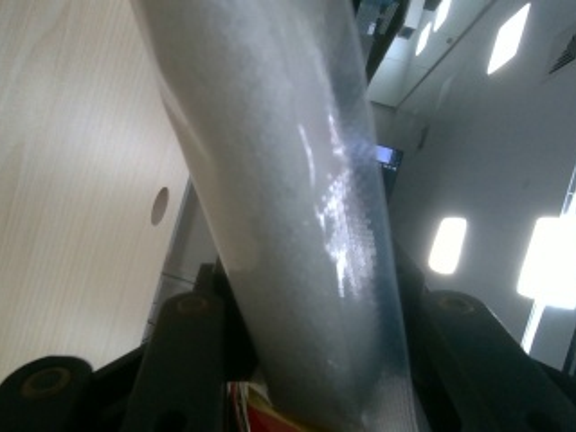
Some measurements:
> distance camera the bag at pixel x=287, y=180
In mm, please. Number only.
64
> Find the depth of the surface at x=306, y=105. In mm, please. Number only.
63
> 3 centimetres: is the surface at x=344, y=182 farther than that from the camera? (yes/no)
yes
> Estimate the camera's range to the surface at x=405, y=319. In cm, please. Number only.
7.7
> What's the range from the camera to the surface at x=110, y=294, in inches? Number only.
15.7
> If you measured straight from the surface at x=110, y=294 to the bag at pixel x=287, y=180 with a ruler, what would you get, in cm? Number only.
39.3
